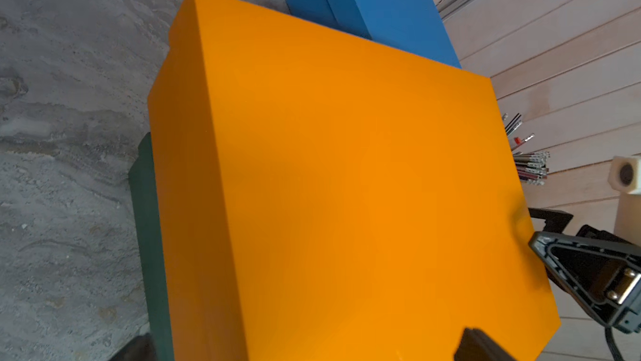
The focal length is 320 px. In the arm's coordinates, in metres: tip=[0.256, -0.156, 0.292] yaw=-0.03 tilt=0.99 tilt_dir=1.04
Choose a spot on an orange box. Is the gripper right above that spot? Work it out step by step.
Orange box: at (348, 228)
Going straight down, the gripper lands at: (209, 322)
Error right in the image ≈ 0.070 m
Error up in the image ≈ 0.047 m
Image right, in the arm's axes = (cos(yaw), sin(yaw)) = (cos(-0.03), sin(-0.03)) = (1.000, -0.030)
Image up, in the arm's axes = (-sin(yaw), cos(yaw)) = (0.030, 1.000)
Move = error right × image right + error up × image up = 0.070 × (1.000, -0.030) + 0.047 × (0.030, 1.000) = (0.071, 0.045) m
New position = tip + move = (0.256, -0.156) + (0.071, 0.045) = (0.327, -0.111) m
Distance to move = √(0.071² + 0.045²) = 0.084 m
Lined up (within 0.02 m)? 0.084 ≥ 0.02, so no
